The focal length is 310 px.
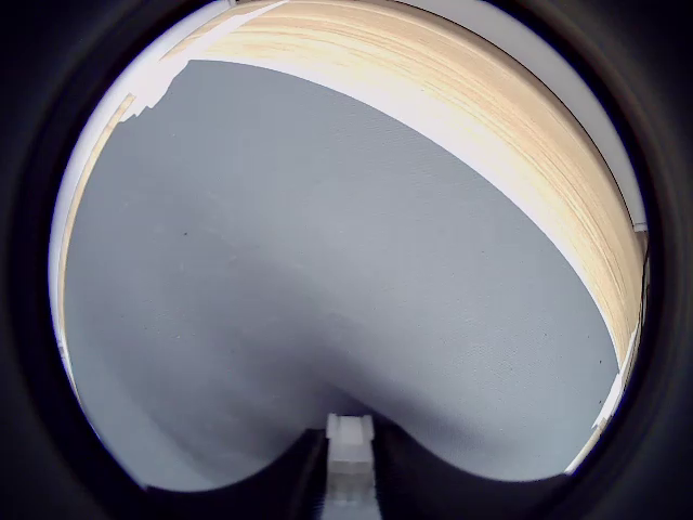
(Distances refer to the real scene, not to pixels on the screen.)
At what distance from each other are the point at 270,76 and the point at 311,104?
24 mm

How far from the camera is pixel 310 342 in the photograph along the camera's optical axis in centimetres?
7.8

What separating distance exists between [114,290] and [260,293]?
0.07 m

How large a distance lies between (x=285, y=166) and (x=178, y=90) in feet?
0.26

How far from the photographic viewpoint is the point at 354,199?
0.08m

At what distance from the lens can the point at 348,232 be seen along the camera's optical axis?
0.08 m

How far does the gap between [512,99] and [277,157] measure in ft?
0.31

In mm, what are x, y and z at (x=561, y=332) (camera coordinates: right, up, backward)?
(76, -23, -77)

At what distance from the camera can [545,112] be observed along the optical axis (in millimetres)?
83

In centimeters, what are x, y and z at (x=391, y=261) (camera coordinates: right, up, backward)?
(1.1, 0.2, -7.9)

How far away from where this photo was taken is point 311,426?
76mm

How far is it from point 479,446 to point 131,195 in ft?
0.52

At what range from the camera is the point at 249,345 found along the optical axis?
7.8 centimetres

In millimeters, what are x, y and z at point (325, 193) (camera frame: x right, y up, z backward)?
(-6, 20, -80)

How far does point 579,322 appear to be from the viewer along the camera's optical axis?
0.08 m

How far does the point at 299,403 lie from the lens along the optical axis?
0.252 feet

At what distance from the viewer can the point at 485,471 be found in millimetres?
74

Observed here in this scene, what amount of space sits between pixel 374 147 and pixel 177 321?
78 millimetres
